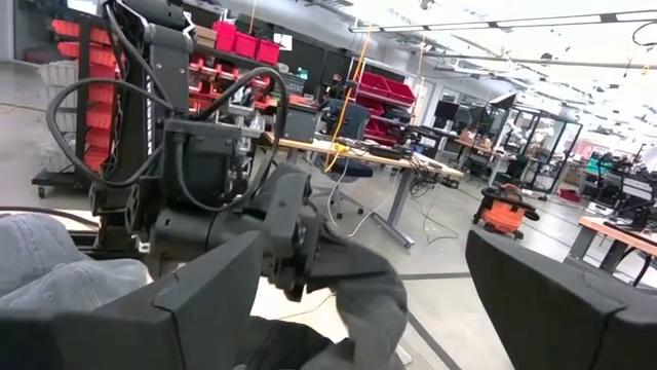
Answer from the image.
Looking at this photo, what's the depth of the dark hat seen at <373, 308> (metres)? Answer in a sentence. The camera is 0.27 meters from the dark hat seen at <373, 308>.
Looking at this photo, what's the depth of point <370, 147> (metres)? Answer in a sentence. The camera is 2.67 meters from point <370, 147>.
Looking at this photo, what's the depth of point <46, 338> (metres)? Answer in a sentence. The camera is 0.04 meters from point <46, 338>.
